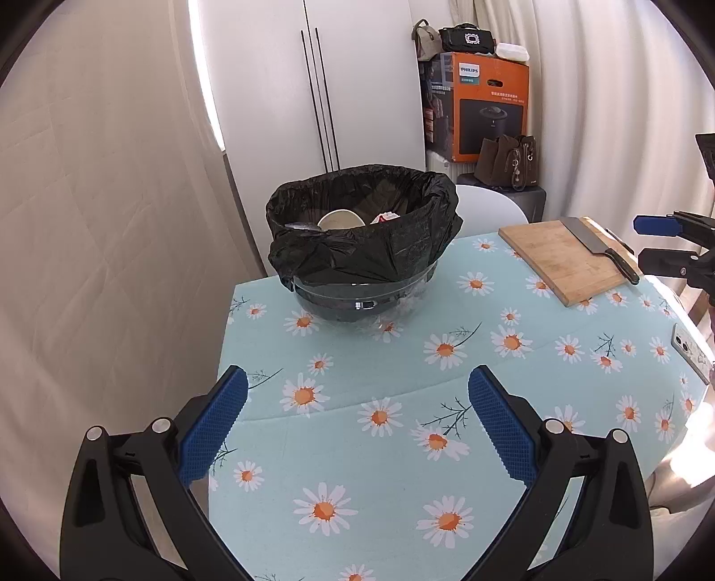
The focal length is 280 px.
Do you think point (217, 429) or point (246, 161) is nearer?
point (217, 429)

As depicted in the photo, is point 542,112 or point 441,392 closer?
point 441,392

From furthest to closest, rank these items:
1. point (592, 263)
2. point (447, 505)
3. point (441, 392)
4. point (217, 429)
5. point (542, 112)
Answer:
1. point (542, 112)
2. point (592, 263)
3. point (441, 392)
4. point (447, 505)
5. point (217, 429)

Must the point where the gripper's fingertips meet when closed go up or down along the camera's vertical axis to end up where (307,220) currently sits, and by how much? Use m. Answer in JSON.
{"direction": "up", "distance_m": 0.156}

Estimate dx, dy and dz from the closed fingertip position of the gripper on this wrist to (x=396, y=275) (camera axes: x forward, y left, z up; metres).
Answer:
(0.184, -0.045, 0.053)

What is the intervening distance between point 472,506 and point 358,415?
7.03 inches

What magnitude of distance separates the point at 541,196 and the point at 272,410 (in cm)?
131.7

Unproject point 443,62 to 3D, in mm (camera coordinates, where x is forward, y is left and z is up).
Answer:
(833, -371, 978)

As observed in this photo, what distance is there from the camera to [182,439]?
61mm

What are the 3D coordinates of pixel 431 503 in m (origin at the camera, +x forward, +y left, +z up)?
(0.218, -0.078, -0.223)

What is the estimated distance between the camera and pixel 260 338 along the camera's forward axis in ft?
1.392

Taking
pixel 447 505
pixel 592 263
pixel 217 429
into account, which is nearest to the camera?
pixel 217 429

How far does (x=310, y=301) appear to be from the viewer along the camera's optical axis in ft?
1.232

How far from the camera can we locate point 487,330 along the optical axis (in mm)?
381

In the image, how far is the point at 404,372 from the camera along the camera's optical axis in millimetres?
350

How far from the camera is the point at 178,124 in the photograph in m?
0.642

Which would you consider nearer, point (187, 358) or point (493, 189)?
point (187, 358)

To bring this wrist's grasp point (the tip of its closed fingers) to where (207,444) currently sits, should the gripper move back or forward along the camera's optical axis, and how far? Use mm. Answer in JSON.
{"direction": "back", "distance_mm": 60}

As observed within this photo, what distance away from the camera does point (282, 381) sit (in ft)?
1.183

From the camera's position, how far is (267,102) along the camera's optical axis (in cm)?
100.7

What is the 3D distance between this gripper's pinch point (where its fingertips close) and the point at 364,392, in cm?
22.7

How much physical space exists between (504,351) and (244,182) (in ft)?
4.415

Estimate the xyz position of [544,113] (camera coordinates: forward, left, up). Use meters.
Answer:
(0.833, -0.847, 0.803)

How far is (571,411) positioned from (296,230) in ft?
1.357

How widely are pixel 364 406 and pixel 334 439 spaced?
5.7 centimetres

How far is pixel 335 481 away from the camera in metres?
0.251

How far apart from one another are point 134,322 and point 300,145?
109.4 cm
